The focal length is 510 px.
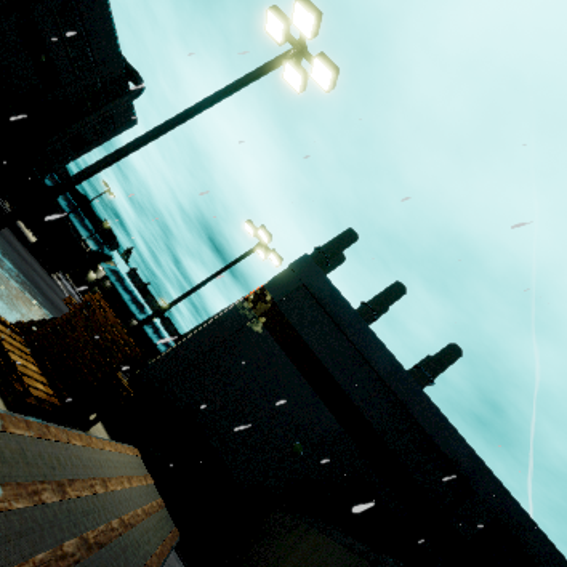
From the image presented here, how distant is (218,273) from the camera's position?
21983mm

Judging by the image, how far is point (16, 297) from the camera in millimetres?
18623

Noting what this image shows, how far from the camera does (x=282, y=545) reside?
1044cm

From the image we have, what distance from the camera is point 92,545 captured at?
4.78 metres

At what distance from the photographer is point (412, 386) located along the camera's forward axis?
69.1 feet

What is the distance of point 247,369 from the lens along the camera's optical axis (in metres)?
20.8

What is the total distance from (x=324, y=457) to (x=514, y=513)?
275 inches

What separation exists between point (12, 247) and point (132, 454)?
990 inches

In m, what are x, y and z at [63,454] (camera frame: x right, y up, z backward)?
(-2.45, -1.90, -5.47)

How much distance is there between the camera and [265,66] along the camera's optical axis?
11.9m

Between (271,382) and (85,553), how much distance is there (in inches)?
643

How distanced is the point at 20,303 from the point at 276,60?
13.2m

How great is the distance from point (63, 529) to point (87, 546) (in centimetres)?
46

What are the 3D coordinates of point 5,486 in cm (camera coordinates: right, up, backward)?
(-202, -148, -354)

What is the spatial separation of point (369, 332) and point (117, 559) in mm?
17048

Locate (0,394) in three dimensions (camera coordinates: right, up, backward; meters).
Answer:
(-5.57, -2.20, -9.53)

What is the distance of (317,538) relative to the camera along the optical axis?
29.6ft

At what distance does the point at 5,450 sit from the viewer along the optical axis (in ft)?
12.8
